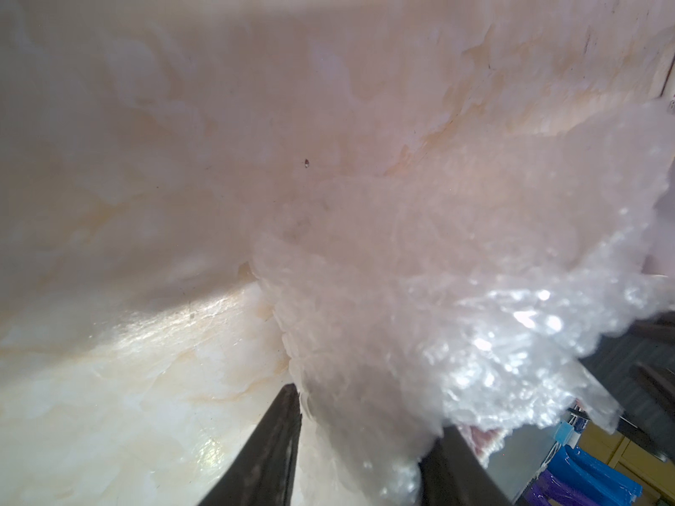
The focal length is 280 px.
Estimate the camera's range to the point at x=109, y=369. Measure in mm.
Roughly 106 mm.
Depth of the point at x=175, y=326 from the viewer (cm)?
Looks like 11.3 cm.
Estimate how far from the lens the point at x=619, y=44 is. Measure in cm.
About 22.5 cm.
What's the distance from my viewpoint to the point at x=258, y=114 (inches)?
The point at x=258, y=114 sits about 4.0 in away.
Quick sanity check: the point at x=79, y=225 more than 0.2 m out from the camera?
No.
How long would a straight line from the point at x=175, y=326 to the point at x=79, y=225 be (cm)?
Just about 4.5 cm.
